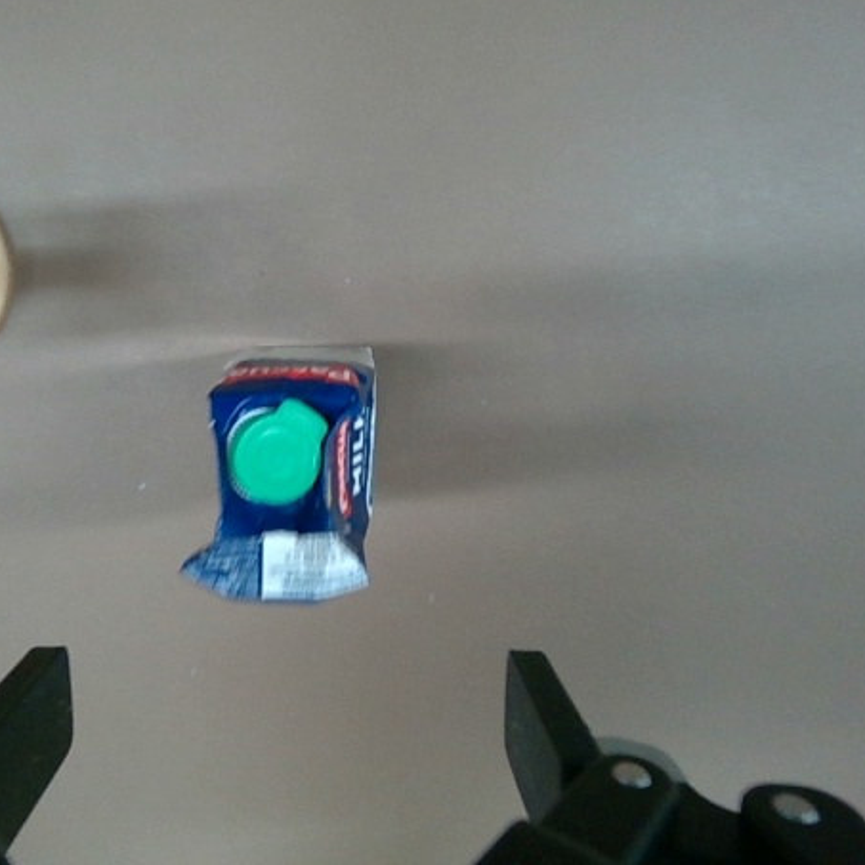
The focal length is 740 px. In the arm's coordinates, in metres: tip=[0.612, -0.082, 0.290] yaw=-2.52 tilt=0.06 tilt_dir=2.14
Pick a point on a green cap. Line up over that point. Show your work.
Green cap: pixel (275, 445)
Where the gripper would land: (305, 554)
Offset right in the image ~ -0.009 m
Offset up in the image ~ 0.039 m
Image right, in the arm's axes = (cos(yaw), sin(yaw)) = (cos(-2.52), sin(-2.52)) = (-0.813, -0.582)
Image up, in the arm's axes = (-sin(yaw), cos(yaw)) = (0.582, -0.813)
Move = offset right * image right + offset up * image up = -0.009 * (-0.813, -0.582) + 0.039 * (0.582, -0.813) = (0.030, -0.026) m
Goal = tip + move = (0.612, -0.082) + (0.030, -0.026) = (0.642, -0.108) m
Length of the move = sqrt(0.030**2 + (-0.026)**2) = 0.040 m
Lined up to begin with (within 0.02 m)? 0.040 >= 0.02, so no
